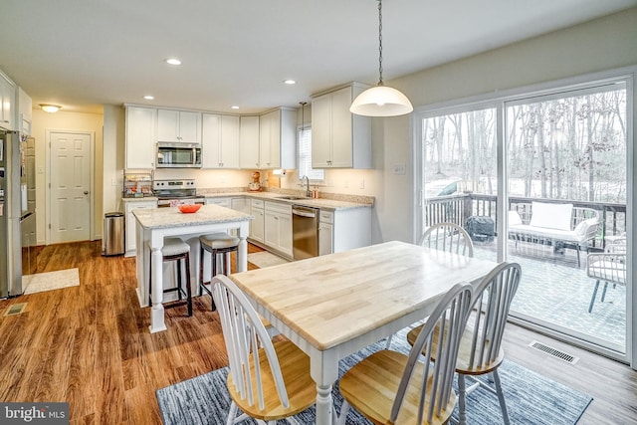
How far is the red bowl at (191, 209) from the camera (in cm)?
348.4
